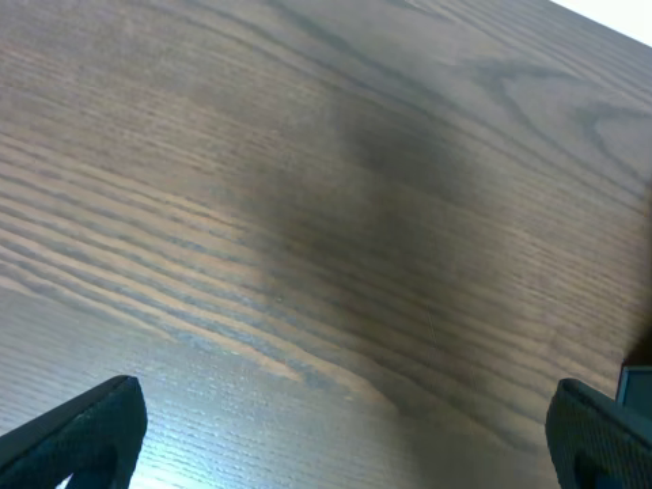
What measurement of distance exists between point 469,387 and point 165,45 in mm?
294

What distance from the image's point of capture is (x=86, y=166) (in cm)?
26.4

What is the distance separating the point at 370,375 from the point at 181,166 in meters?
0.171

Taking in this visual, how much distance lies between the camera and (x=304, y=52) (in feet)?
1.007

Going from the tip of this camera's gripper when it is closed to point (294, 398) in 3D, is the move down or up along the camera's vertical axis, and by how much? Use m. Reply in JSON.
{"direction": "down", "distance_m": 0.054}

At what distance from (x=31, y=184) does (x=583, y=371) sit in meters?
0.362

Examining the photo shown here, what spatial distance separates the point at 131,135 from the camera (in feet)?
0.895

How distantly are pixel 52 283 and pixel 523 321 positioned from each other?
0.940ft

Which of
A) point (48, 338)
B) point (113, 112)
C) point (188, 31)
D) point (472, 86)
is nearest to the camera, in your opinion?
point (48, 338)

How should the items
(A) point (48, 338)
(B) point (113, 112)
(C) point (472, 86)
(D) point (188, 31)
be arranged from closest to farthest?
(A) point (48, 338), (B) point (113, 112), (D) point (188, 31), (C) point (472, 86)

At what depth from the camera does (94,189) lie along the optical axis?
262 millimetres

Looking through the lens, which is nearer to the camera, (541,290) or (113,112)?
(113,112)

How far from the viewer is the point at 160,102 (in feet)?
0.921

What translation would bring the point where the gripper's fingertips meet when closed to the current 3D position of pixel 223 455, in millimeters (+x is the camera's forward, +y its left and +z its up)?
(145, 58, -81)

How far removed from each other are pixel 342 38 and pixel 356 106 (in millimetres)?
54

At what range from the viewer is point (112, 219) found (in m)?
0.259

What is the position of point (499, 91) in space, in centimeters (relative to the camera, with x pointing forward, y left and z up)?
(32.9, -13.2, 11.6)

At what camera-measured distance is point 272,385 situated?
253mm

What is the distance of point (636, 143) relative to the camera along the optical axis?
0.341 meters

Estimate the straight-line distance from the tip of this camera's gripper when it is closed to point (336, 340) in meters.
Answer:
0.171

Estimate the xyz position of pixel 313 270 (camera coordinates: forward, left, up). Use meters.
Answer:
(0.272, 0.008, -0.016)

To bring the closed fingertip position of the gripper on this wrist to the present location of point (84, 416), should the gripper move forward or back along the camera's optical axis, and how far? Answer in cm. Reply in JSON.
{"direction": "back", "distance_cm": 1.8}

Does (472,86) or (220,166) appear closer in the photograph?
(220,166)

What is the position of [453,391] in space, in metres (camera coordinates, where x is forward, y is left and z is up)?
(0.269, -0.079, -0.091)

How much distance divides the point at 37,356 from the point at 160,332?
62 millimetres

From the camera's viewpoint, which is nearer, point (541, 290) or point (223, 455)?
point (223, 455)

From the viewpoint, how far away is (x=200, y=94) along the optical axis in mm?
287
